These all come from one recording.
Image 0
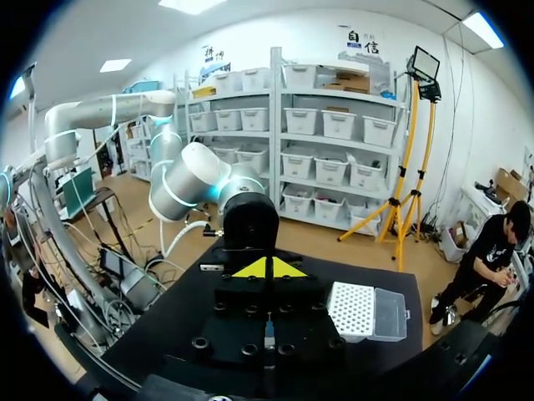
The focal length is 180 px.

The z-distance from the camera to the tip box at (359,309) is 0.28m.
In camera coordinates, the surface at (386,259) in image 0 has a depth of 1.35m.
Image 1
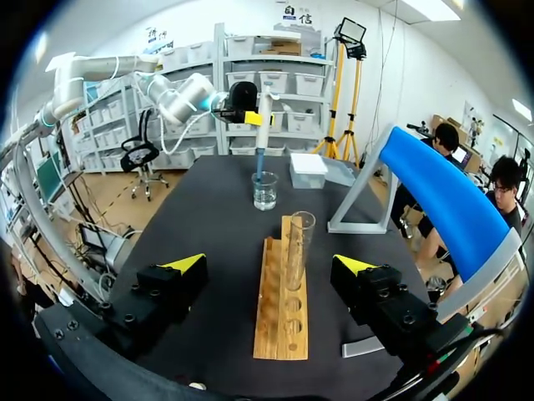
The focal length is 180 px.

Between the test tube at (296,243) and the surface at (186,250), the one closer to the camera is the test tube at (296,243).
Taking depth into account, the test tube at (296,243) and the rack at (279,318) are 0.11m apart.
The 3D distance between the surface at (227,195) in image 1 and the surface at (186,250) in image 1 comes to 0.21m.
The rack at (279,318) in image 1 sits 0.17m from the camera.
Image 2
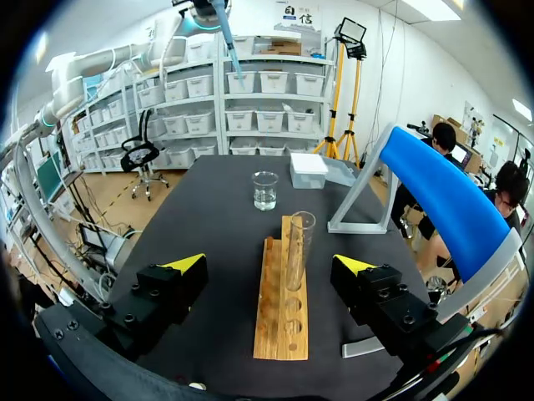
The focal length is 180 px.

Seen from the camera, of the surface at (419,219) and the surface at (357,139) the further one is the surface at (357,139).
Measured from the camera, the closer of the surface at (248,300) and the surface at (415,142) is the surface at (415,142).
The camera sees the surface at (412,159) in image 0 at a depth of 1.44m.
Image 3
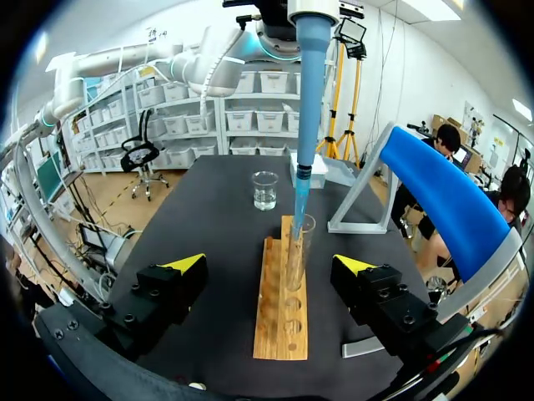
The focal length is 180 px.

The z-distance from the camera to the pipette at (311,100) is 0.07m.
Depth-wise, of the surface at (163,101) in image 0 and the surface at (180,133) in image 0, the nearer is the surface at (163,101) in image 0.
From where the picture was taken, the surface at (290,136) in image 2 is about 1.81m away.
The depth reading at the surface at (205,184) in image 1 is 0.56m.
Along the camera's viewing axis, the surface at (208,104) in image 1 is 0.49m out.
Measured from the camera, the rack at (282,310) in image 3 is 0.18m away.
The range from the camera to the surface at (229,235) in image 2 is 0.39m.
